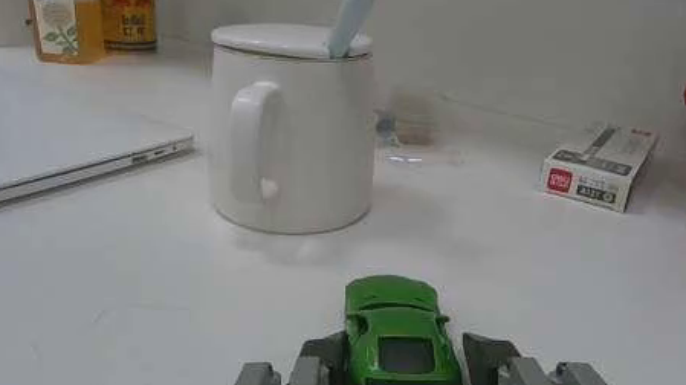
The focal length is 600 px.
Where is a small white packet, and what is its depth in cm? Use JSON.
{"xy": [599, 167], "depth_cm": 38.0}
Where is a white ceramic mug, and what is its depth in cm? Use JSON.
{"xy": [289, 127], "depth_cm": 27.8}
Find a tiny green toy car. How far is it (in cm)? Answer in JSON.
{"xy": [399, 338], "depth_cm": 19.8}
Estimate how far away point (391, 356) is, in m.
0.194
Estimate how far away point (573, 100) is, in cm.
54.0
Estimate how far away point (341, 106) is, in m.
0.289
